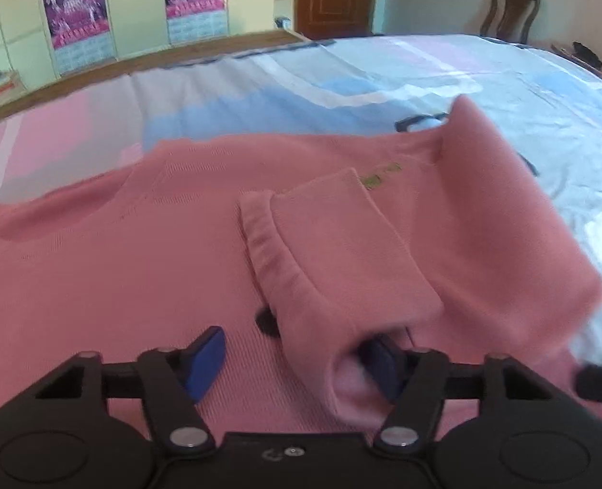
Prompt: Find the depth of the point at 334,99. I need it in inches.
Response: 11.8 in

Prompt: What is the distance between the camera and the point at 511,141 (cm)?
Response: 27.4 cm

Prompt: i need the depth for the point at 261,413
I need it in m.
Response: 0.122 m

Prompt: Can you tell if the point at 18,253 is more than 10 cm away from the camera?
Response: yes

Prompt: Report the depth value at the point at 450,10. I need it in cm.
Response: 221.7 cm

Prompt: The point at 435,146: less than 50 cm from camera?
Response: yes

